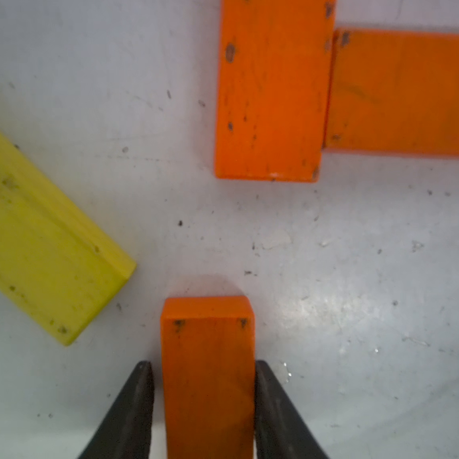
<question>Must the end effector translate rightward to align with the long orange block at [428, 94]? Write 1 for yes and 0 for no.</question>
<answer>1</answer>
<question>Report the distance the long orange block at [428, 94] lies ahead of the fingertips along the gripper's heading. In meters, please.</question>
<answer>0.013 m</answer>
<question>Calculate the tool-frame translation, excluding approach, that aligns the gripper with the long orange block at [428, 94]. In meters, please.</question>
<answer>right 0.060 m and up 0.084 m</answer>
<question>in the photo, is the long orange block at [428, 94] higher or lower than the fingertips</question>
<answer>higher</answer>
